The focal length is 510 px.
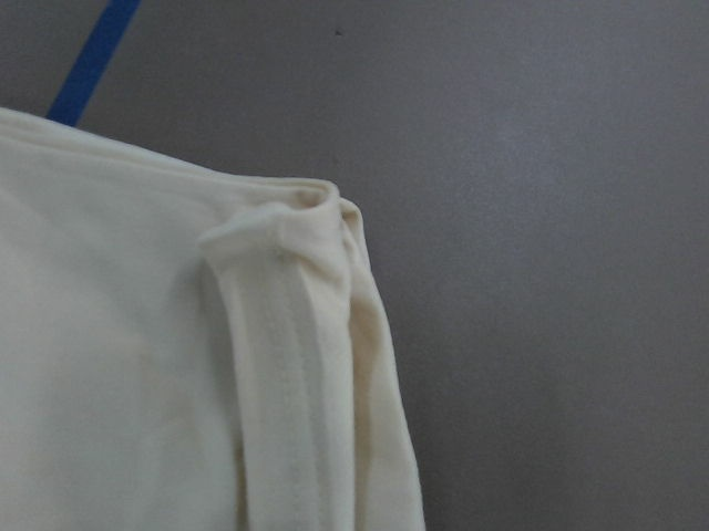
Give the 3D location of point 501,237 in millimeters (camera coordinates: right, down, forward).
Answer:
(52, -10, 184)

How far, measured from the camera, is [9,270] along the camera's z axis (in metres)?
0.151

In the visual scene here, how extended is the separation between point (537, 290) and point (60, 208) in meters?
0.158

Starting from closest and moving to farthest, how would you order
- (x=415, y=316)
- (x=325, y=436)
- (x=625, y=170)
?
(x=325, y=436)
(x=415, y=316)
(x=625, y=170)

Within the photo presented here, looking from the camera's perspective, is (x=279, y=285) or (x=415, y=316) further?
(x=415, y=316)

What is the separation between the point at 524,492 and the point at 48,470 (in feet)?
0.475

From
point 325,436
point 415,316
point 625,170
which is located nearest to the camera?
point 325,436

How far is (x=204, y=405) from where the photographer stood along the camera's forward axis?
15.3cm

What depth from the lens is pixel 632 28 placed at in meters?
0.209

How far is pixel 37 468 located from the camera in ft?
0.474

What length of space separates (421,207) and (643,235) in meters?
0.085

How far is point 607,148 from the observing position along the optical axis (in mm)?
197

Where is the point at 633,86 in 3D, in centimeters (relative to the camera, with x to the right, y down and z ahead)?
(11.0, -7.1, 20.4)

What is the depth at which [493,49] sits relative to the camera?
0.199 metres

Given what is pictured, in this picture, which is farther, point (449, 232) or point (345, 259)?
point (449, 232)

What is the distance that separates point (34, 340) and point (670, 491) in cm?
21.0

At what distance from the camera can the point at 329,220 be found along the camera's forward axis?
151 millimetres

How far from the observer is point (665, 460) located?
0.175 m

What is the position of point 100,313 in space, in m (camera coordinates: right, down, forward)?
(-0.077, 0.015, 0.153)

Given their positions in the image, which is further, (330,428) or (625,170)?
(625,170)

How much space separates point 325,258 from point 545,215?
90 mm

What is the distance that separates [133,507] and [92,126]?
0.121 m

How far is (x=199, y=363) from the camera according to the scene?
0.509 feet
